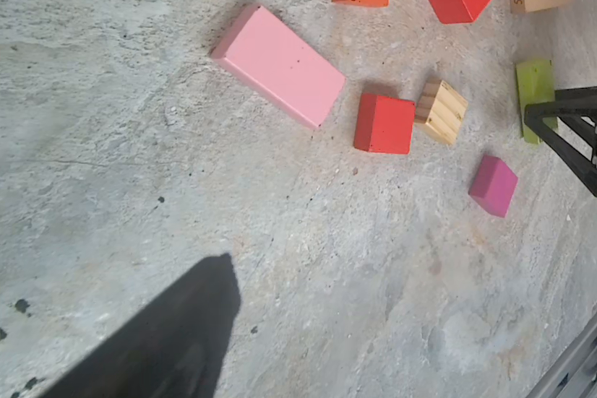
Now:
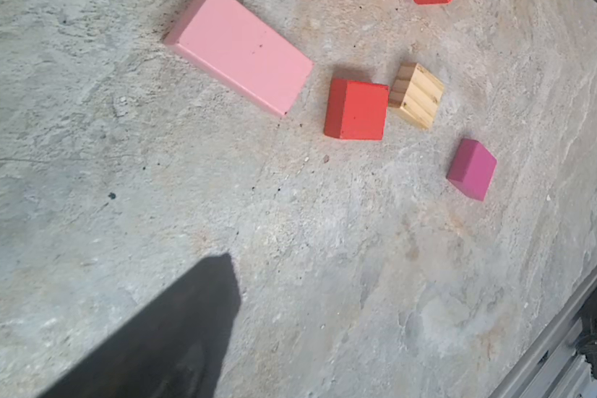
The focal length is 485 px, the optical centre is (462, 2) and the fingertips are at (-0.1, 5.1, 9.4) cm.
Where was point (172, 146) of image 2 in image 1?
[215, 154]
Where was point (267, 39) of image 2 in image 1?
[304, 54]
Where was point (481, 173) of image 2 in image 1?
[503, 190]
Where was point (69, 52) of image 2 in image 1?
[128, 64]
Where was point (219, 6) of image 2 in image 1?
[261, 23]
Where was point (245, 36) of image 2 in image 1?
[284, 52]
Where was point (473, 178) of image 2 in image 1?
[494, 195]
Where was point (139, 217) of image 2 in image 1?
[185, 220]
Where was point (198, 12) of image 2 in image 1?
[242, 29]
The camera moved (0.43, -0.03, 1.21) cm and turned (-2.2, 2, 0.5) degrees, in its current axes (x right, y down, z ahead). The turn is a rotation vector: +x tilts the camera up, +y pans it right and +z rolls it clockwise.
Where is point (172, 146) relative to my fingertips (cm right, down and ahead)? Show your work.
Match in image 1: (215, 154)
Lens distortion: small
Corrected for the turn = (215, 154) rotated by (2.2, -2, -0.5) degrees = (198, 139)
Shift in x = 198 - 172 = 26 px
Pixels from centre = 198 - 462 = -264 px
Depth = (focal length * move right - pixels from centre * move ahead) / shift = (485 * 0.43 - (-264) * 1.21) / 26 = (208.55 - (-319.44)) / 26 = 527.99 / 26 = 20.3 cm
Right of the camera: about -12.1 cm
Down from the camera: about 5.6 cm
Offset = (right, down, depth) - fingertips = (-12.1, 5.6, 20.3) - (-0.1, 5.1, 9.4) = (-12.0, 0.5, 10.9) cm
Is that point where the fingertips would close? no
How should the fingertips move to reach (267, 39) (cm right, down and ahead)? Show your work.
Match in image 1: (304, 54)
Lens distortion: small
Corrected for the turn = (304, 54) rotated by (2.2, -2, -0.5) degrees = (286, 37)
Shift in x = 286 - 267 = 19 px
Pixels from centre = 286 - 462 = -176 px
Depth = (focal length * move right - pixels from centre * move ahead) / shift = (485 * 0.43 - (-176) * 1.21) / 19 = (208.55 - (-212.96)) / 19 = 421.51 / 19 = 22.2 cm
Right of the camera: about -8.9 cm
Down from the camera: about 1.5 cm
Offset = (right, down, depth) - fingertips = (-8.9, 1.5, 22.2) - (-0.1, 5.1, 9.4) = (-8.8, -3.6, 12.8) cm
Is that point where the fingertips would close? no
